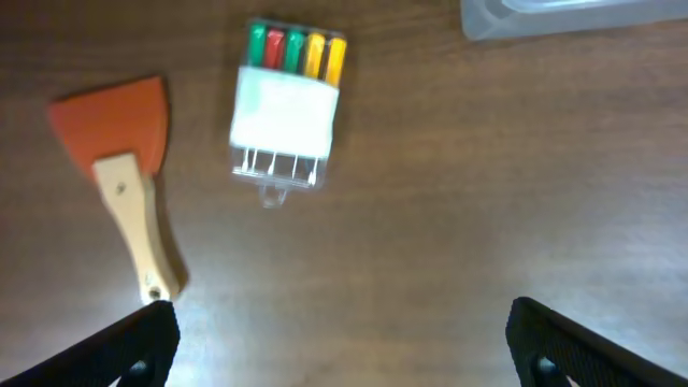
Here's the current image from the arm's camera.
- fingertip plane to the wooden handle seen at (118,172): 0.176 m
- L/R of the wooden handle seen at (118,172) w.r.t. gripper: left
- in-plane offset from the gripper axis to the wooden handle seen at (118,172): left: 0.174 m, down: 0.030 m
